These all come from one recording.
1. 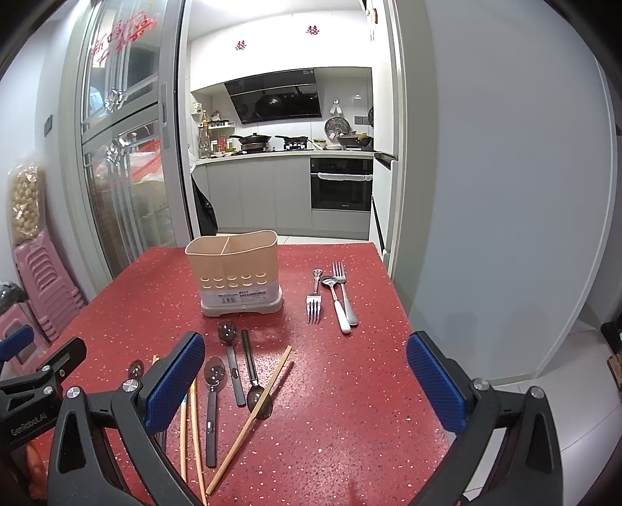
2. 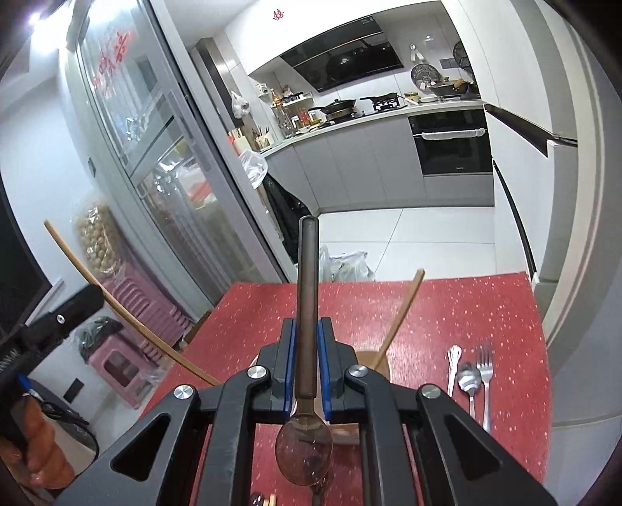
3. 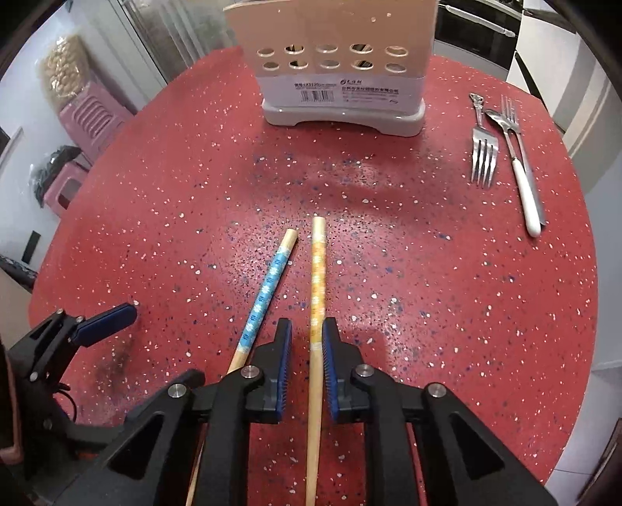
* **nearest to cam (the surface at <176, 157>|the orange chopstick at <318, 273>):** the orange chopstick at <318, 273>
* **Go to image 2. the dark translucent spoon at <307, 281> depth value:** 13.4 centimetres
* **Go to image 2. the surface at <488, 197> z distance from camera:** 131.3 centimetres
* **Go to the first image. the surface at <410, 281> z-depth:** 56.0 centimetres
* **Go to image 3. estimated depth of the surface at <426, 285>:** 13.3 centimetres
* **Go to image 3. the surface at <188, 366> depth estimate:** 14.0 centimetres
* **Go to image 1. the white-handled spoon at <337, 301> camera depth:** 43.8 centimetres
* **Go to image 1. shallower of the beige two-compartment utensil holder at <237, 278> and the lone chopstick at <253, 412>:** the lone chopstick
